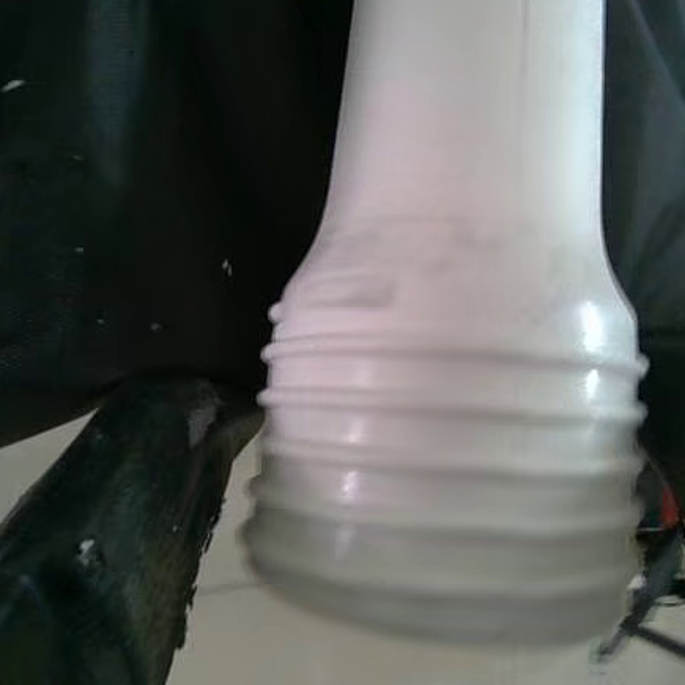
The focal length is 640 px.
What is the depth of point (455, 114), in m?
0.07
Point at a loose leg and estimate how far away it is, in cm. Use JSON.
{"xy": [465, 290], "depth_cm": 6.5}
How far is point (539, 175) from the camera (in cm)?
7.4
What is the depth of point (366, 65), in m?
0.08
